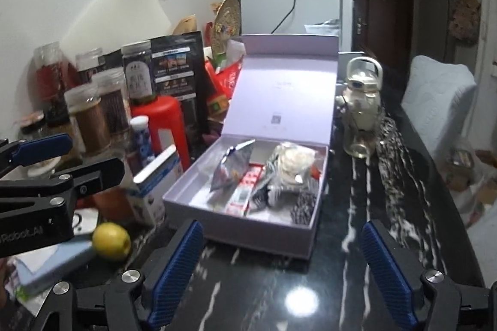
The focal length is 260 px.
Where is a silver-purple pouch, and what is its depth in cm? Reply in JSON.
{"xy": [230, 173], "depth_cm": 42.1}
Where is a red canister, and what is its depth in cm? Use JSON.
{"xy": [164, 124], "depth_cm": 43.7}
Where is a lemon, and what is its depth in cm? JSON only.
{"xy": [111, 240], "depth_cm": 29.2}
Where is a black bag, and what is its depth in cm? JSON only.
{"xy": [176, 68], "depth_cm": 51.4}
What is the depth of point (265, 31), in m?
1.126
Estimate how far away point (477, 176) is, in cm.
147.4
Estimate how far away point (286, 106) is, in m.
0.541
